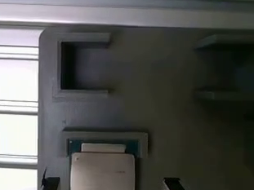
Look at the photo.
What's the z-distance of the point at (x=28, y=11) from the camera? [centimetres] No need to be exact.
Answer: ~22 centimetres
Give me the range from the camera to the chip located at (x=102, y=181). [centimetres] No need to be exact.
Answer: ~21 centimetres
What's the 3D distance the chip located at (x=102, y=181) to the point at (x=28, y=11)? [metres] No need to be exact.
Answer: ~0.13 metres
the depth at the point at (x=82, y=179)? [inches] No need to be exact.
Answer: ~8 inches
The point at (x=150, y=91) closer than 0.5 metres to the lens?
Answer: yes
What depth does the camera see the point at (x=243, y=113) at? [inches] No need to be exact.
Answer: ~9 inches
